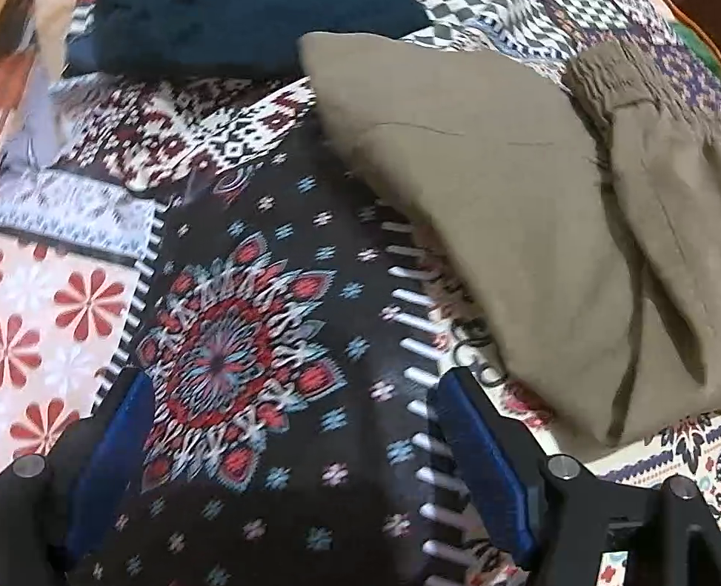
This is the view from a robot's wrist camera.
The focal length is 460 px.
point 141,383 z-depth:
95 mm
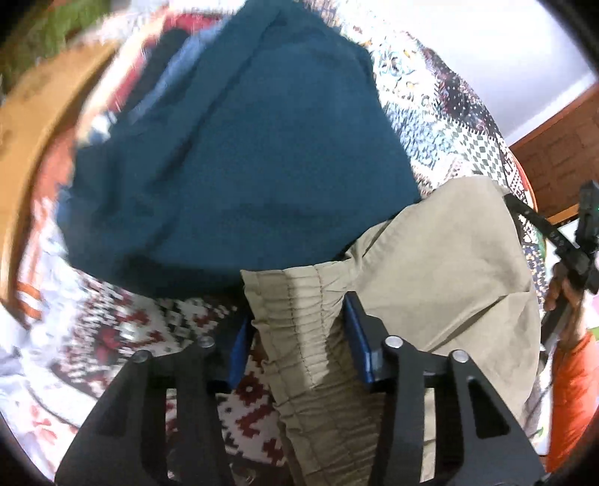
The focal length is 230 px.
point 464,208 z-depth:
153 mm
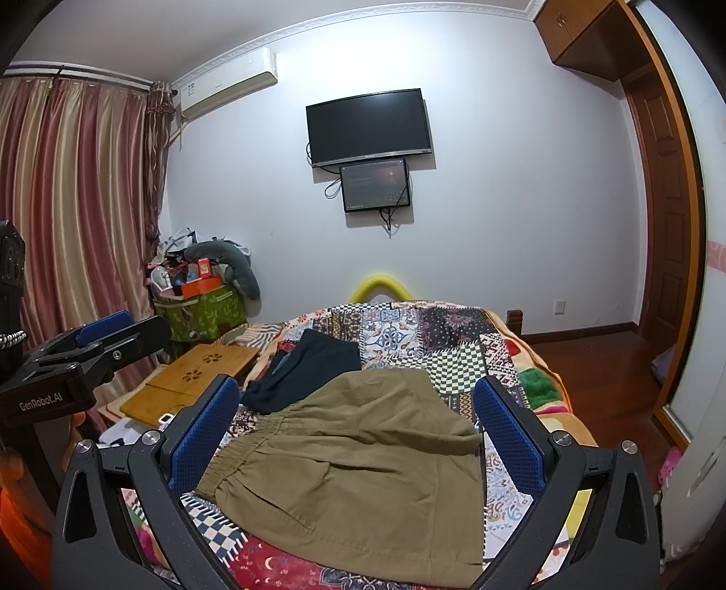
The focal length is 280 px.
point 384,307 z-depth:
1076 mm
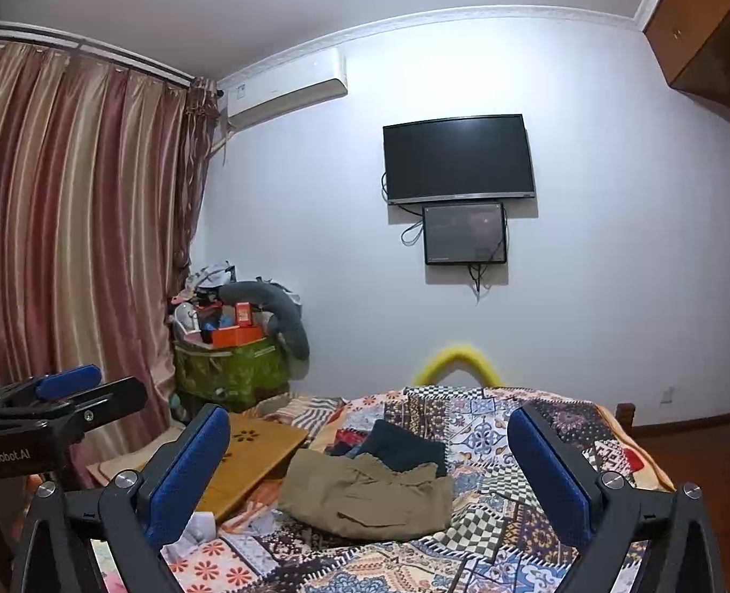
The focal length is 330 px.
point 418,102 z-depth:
1584 mm
